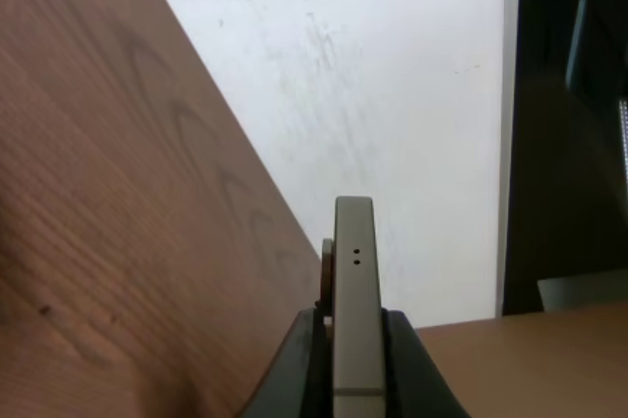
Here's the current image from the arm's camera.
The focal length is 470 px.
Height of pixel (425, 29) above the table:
26.5 cm.
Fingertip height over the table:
22.6 cm.
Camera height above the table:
24.4 cm.
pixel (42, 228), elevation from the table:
0.0 cm.
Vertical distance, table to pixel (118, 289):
0.0 cm.
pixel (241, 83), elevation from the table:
3.1 cm.
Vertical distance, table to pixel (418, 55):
25.2 cm.
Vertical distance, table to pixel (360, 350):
22.8 cm.
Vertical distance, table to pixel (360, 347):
22.8 cm.
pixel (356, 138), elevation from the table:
14.9 cm.
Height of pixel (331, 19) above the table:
16.3 cm.
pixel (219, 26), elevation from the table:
4.0 cm.
